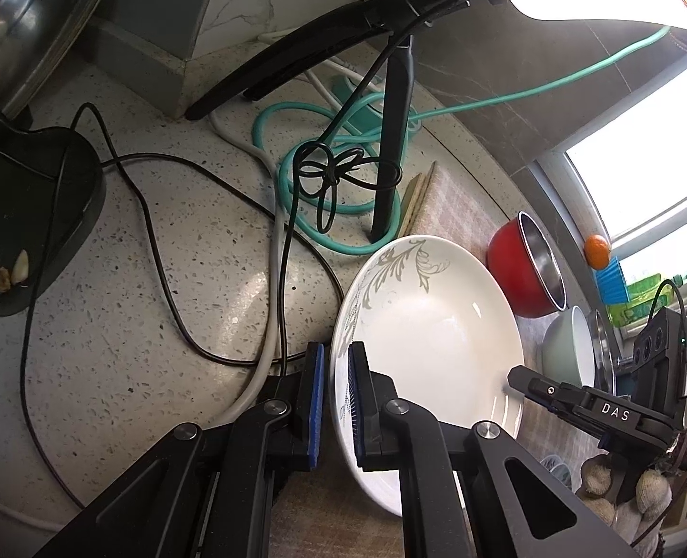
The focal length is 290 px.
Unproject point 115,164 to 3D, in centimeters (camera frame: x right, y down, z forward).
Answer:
(-15.8, -7.9, 14.5)

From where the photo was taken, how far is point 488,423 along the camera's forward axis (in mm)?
68

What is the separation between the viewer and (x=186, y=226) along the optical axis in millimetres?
165

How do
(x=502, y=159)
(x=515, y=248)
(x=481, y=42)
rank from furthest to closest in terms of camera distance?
(x=502, y=159), (x=481, y=42), (x=515, y=248)

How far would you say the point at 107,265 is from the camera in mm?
130

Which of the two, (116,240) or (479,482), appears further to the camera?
(116,240)

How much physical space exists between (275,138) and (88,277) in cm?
18.6

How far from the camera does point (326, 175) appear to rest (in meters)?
0.159

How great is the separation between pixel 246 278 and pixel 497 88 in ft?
1.358

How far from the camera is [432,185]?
0.262 m

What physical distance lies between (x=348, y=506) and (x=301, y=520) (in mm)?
29

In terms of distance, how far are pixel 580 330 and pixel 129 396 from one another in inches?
17.93

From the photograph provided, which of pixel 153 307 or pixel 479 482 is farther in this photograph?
pixel 153 307

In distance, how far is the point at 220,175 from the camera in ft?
0.623

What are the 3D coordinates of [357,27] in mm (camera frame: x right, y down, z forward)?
(8, -128, 108)

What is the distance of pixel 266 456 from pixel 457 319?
7.09 inches

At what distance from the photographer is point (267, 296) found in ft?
0.594

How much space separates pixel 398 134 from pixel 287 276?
0.117m

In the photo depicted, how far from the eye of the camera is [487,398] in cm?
19.1

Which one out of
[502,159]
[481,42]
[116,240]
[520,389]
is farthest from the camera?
[502,159]

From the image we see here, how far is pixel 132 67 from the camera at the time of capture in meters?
0.148

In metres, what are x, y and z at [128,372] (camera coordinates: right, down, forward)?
(-0.115, 0.051, 0.120)

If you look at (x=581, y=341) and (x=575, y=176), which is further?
(x=575, y=176)
